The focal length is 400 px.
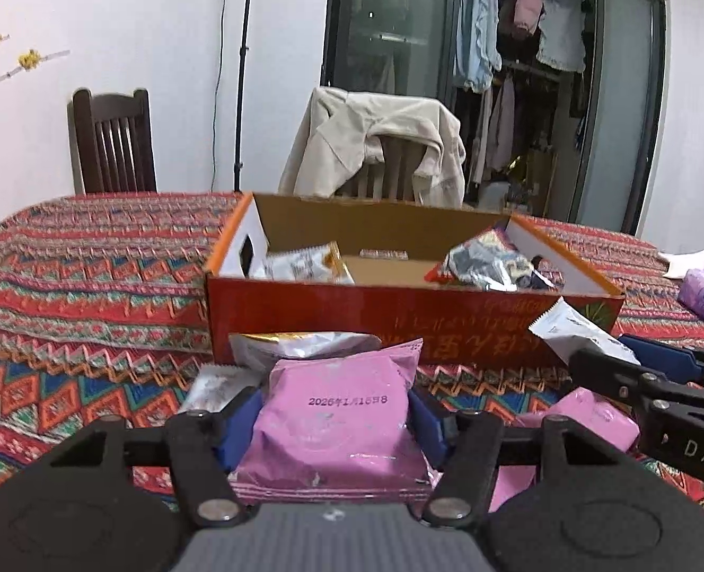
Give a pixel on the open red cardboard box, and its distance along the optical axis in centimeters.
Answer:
(392,310), 24.7 centimeters

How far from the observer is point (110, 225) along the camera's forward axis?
0.50 meters

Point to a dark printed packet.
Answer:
(487, 262)

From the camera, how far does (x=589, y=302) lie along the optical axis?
267 millimetres

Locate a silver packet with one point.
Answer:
(306, 342)

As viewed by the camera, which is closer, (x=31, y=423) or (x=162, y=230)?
(x=31, y=423)

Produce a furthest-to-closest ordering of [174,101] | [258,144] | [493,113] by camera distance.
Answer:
[493,113]
[258,144]
[174,101]

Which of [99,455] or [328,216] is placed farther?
[328,216]

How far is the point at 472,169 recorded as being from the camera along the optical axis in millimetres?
3138

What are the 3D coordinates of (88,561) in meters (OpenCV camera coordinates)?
(-0.037, 0.039, 0.036)

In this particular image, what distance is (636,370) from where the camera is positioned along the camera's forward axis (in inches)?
5.25

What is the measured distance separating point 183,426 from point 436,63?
220.4 centimetres

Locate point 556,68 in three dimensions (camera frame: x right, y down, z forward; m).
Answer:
(1.621, -1.712, 2.465)

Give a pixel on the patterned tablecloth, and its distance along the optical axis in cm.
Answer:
(73, 283), 33.4 cm

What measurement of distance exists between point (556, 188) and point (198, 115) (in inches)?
131.46

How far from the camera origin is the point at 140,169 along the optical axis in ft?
3.34

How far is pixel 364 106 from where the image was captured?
1148mm

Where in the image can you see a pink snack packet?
(339, 421)

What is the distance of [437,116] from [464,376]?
3.598 feet

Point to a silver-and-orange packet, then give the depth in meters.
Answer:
[306, 262], 0.304 meters

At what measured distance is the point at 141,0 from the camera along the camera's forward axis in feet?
2.69

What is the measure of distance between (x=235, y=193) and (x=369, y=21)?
1662mm

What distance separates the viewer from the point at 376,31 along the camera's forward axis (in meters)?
1.79
